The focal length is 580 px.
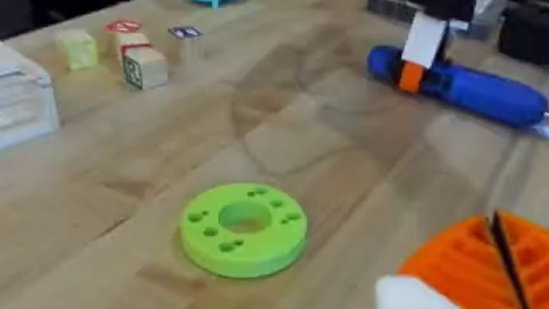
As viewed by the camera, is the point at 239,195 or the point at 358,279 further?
the point at 239,195

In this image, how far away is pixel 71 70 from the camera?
0.64 metres

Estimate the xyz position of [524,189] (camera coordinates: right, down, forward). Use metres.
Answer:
(0.227, 0.031, 0.499)

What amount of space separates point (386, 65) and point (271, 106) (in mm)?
155

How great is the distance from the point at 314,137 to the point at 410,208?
130mm

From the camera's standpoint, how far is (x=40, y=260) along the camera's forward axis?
0.40 meters

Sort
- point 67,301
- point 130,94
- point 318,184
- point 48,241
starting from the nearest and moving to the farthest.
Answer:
1. point 67,301
2. point 48,241
3. point 318,184
4. point 130,94

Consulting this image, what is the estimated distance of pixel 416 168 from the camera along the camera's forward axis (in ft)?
1.71

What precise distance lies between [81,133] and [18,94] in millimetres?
56

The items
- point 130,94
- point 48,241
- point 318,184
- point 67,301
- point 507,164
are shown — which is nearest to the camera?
point 67,301

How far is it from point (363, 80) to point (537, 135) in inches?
8.08

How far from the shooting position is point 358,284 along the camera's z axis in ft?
1.27

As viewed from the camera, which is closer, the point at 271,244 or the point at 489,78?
the point at 271,244

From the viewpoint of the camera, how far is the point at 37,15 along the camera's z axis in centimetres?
265.2

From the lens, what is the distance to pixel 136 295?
37.4cm

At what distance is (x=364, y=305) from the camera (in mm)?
373

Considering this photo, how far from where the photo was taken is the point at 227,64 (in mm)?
679

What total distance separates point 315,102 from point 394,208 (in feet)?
0.62

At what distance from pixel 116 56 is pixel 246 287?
1.248ft

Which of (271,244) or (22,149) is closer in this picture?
(271,244)

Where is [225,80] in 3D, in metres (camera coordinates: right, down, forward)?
(-0.051, -0.079, 0.643)

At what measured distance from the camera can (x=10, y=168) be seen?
484mm

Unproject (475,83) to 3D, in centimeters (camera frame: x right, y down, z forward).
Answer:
(21.6, -7.7, 60.6)
